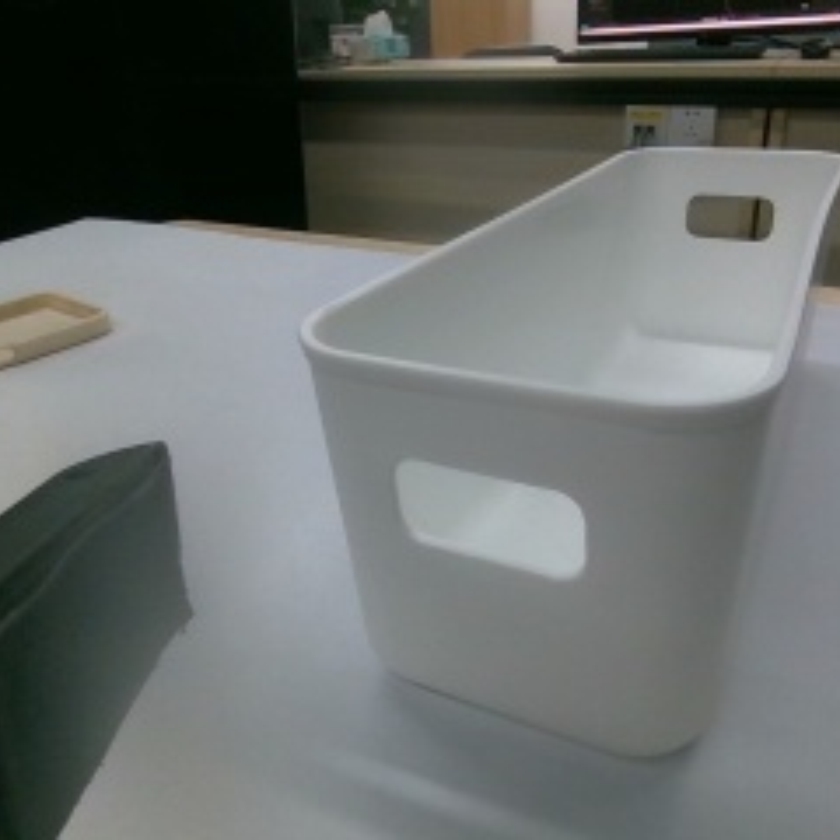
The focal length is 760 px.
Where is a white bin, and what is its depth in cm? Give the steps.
Pixel: (491, 453)
Opposite edges: (304, 351), (757, 461)
Apparent span = √((757 - 304)² + (461 - 351)²) = 466 px
True span ≈ 8.7 cm
Depth = focal length · true span / apparent span = 760 · 8.7 / 466 = 14.2 cm
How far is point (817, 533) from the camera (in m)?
0.254
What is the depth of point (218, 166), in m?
1.534
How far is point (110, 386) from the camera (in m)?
0.376
